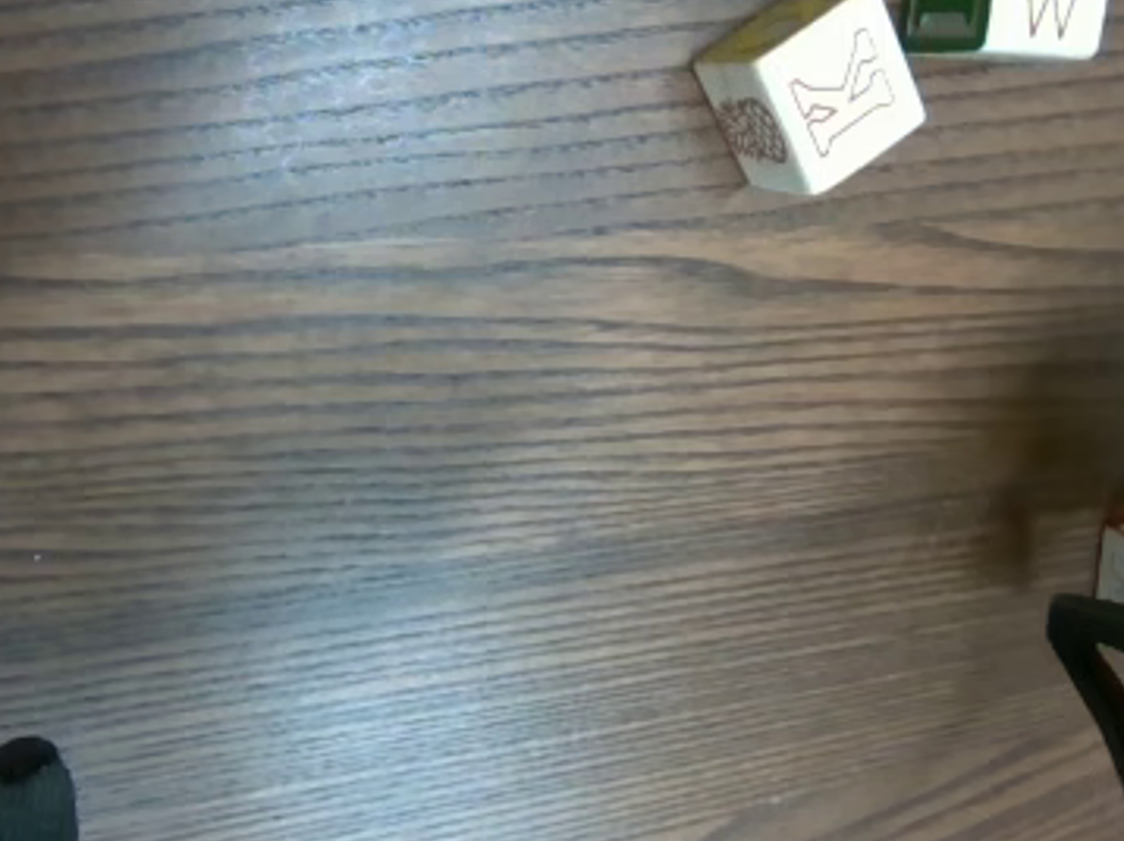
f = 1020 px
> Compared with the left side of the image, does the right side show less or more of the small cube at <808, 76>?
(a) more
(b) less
(a) more
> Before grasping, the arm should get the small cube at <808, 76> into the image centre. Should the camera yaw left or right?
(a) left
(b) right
(b) right
